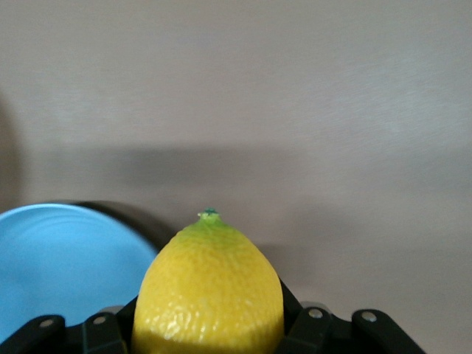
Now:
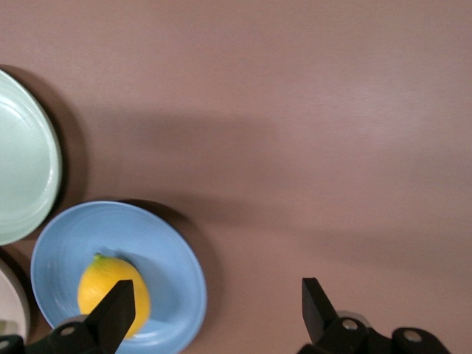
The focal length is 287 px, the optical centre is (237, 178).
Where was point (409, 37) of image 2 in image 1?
out of view
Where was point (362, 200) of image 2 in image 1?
[403, 163]
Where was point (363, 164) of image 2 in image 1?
[397, 108]
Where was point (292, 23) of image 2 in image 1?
out of view
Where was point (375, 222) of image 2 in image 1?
[427, 193]
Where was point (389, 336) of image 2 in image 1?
on the gripper
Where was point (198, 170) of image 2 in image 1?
[163, 150]
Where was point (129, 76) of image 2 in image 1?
[58, 33]
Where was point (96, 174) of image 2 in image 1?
[30, 174]
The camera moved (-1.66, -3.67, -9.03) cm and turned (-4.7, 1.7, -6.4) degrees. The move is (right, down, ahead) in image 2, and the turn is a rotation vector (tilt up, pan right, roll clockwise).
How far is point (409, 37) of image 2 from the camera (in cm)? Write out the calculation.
Same point in image 1: out of view, so can't triangulate
Estimated depth ≈ 25.2 cm
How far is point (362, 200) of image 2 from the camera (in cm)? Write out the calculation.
Same point in image 1: (403, 163)
Lens distortion: small
With the camera's turn undone = (403, 163) rotated by (4.7, -1.7, 6.4) degrees = (395, 158)
Disparity in y = 158 − 200 = -42 px
Pixels from centre = 158 − 178 = -20 px
Depth = (focal length × move down − pixels from centre × move ahead) / disparity = (287 × (-3.67) − (-20) × (-9.03)) / (-42) = (-1053.29 − 180.6) / (-42) = -1233.89 / (-42) = 29.4 cm
